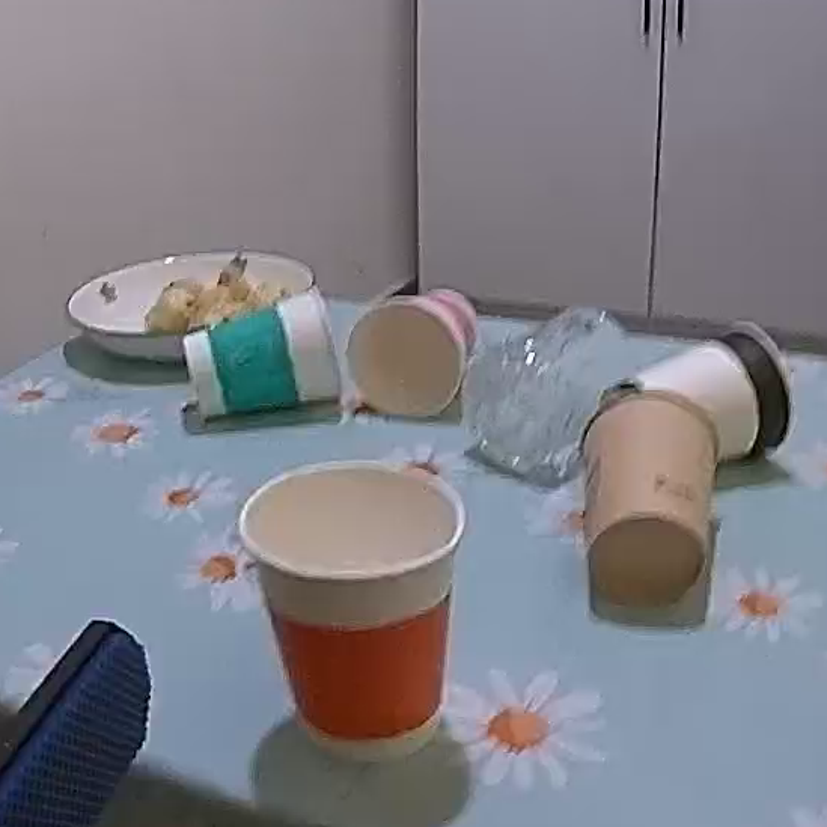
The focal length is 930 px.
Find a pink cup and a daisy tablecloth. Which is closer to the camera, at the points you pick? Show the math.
Pink cup: pixel (408, 354), depth ≈ 57.3 cm
Daisy tablecloth: pixel (677, 826), depth ≈ 28.4 cm
Compare the depths: 28.4 < 57.3
Closer: daisy tablecloth
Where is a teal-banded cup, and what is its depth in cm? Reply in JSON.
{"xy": [262, 359], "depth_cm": 55.7}
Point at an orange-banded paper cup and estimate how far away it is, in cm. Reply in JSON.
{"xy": [356, 607], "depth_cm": 27.6}
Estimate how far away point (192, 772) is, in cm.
30.1
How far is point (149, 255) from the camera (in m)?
1.185
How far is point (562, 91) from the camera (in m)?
1.773
